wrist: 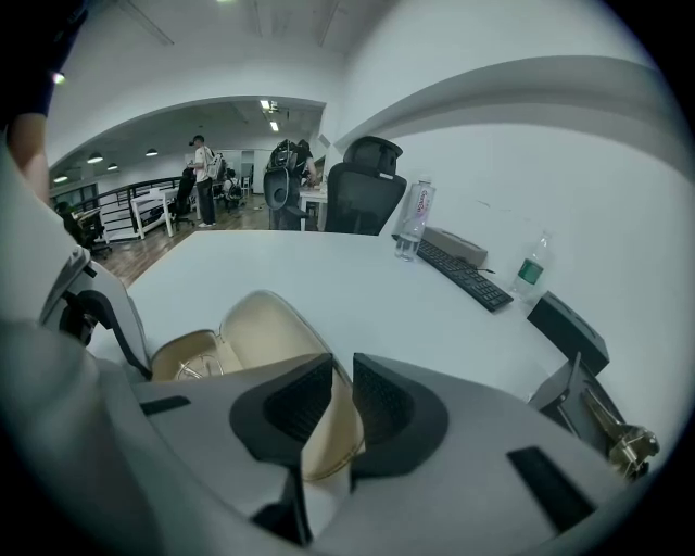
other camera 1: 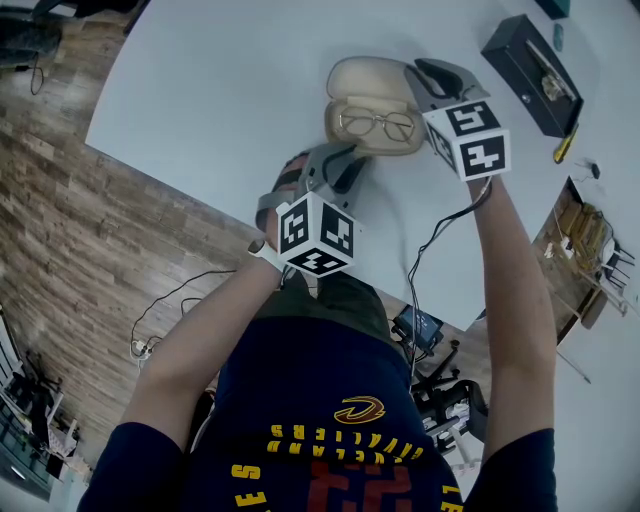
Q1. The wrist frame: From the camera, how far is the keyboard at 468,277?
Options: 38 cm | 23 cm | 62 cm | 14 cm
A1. 38 cm

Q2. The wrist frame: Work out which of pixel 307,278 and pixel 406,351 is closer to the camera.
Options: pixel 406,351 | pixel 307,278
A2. pixel 406,351

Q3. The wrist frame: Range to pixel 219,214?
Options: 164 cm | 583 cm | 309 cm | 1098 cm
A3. 309 cm

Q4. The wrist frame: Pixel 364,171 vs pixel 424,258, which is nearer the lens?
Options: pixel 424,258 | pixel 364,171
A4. pixel 424,258

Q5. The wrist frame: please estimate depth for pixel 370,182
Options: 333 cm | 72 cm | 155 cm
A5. 72 cm

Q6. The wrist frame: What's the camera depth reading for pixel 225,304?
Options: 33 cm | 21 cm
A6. 21 cm

